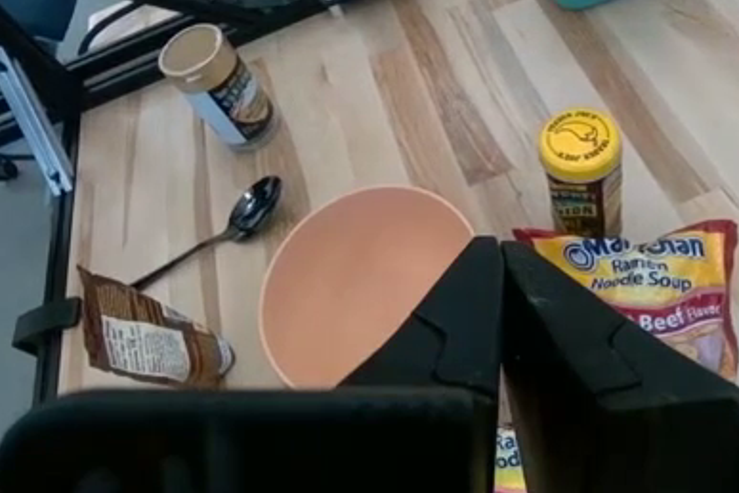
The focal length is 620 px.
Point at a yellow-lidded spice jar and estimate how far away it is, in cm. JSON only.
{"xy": [581, 138], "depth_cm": 37.3}
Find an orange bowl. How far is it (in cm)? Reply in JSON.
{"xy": [363, 255], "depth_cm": 45.5}
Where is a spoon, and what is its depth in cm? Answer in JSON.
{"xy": [258, 201], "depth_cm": 52.0}
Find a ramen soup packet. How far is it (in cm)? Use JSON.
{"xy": [661, 279], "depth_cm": 36.1}
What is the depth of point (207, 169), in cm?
58.6
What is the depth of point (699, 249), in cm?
37.6
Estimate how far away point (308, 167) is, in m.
0.558
